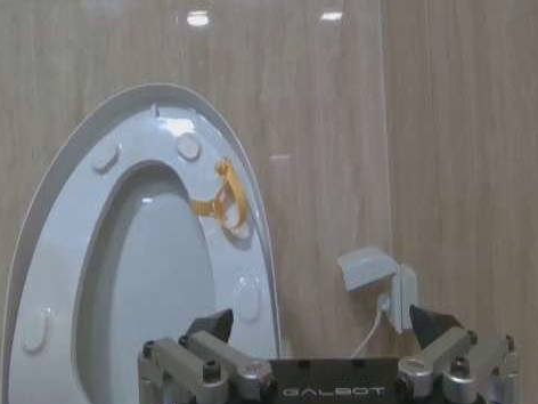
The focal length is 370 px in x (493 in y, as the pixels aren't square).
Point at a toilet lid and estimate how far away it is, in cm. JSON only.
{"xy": [127, 255], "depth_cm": 58.3}
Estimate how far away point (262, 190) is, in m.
0.869
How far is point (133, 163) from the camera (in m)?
0.574
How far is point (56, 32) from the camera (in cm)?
80.8
